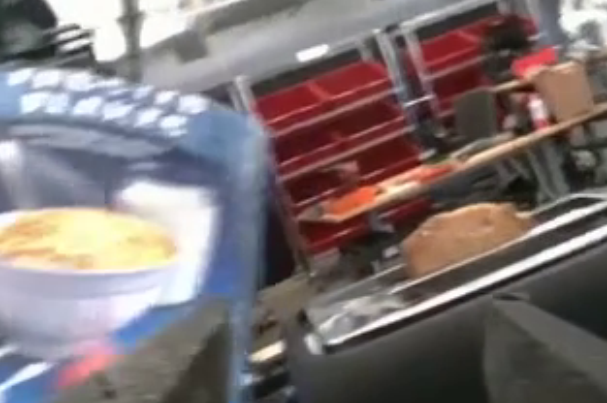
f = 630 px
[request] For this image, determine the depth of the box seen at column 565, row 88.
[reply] 134.1 in.
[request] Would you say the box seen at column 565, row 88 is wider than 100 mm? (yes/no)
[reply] Yes.
